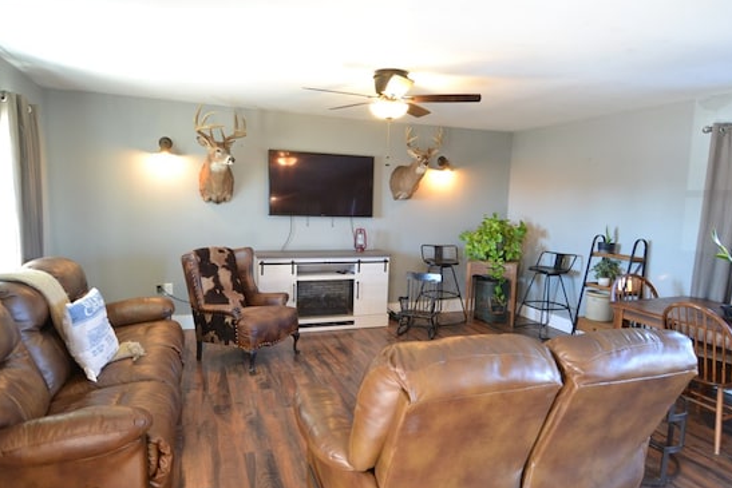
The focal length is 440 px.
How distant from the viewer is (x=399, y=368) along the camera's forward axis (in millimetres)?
1299

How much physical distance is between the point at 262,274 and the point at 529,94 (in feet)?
10.1

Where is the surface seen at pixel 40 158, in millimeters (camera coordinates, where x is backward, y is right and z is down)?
(-3851, -2854, -750)

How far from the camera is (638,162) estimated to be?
433cm

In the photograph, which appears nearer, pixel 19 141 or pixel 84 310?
pixel 84 310

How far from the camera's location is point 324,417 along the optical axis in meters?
1.74

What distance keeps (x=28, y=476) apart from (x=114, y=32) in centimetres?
240

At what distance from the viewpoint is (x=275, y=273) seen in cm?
466

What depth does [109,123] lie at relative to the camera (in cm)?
435

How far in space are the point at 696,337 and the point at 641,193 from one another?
196cm

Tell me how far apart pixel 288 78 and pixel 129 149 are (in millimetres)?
2018

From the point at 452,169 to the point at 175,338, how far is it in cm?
397

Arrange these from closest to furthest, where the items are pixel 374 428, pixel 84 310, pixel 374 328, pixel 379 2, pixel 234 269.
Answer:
pixel 374 428 < pixel 379 2 < pixel 84 310 < pixel 234 269 < pixel 374 328

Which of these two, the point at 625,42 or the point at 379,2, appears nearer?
the point at 379,2

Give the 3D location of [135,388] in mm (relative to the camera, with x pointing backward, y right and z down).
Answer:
(-2299, -1215, 763)

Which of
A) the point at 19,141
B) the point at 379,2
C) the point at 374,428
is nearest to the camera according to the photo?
the point at 374,428

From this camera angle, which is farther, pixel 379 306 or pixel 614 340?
pixel 379 306

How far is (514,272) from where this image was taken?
205 inches

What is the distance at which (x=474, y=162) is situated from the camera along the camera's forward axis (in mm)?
5845

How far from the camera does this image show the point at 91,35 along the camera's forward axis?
2.72 meters

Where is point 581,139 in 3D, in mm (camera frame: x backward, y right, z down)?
(-4992, 2430, -1177)

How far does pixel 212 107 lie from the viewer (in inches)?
183

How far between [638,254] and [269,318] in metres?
3.60
